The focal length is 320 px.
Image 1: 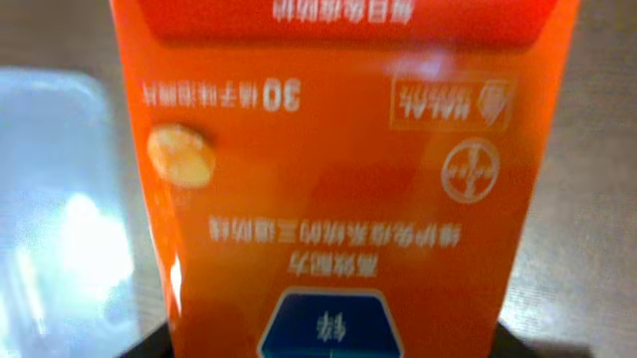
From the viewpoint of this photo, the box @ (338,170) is 49 millimetres away.
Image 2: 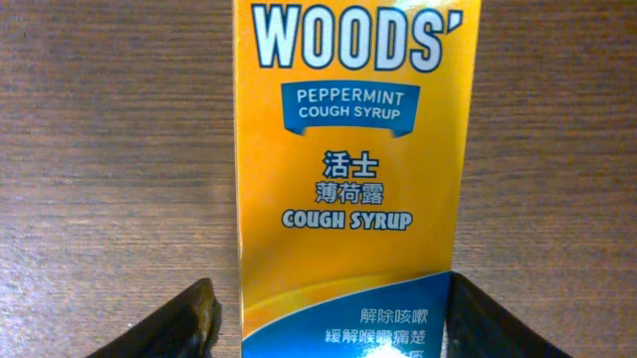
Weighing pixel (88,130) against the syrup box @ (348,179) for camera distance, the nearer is the syrup box @ (348,179).
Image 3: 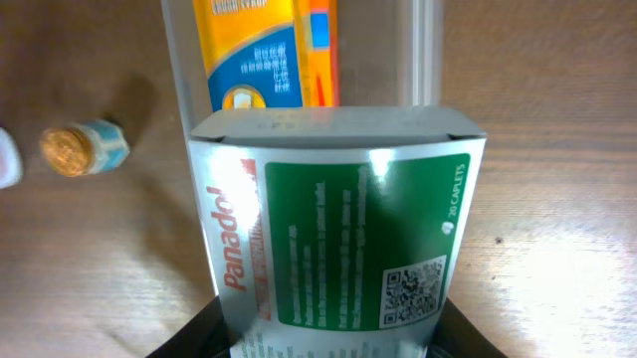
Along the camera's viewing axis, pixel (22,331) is 410 millimetres out.
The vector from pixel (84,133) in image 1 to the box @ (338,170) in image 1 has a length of 258 millimetres.
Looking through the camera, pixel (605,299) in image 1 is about 191 millimetres away.
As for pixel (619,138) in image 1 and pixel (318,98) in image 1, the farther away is pixel (619,138) in image 1.
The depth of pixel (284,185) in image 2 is 77 millimetres.
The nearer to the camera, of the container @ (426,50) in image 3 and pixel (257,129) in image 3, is pixel (257,129) in image 3.
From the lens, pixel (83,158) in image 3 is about 263 millimetres away.
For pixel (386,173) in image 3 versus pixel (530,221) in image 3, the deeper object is pixel (530,221) in image 3.
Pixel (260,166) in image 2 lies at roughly 76 millimetres from the camera.
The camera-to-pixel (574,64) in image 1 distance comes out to 159 millimetres.
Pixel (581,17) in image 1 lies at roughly 153 millimetres from the camera.
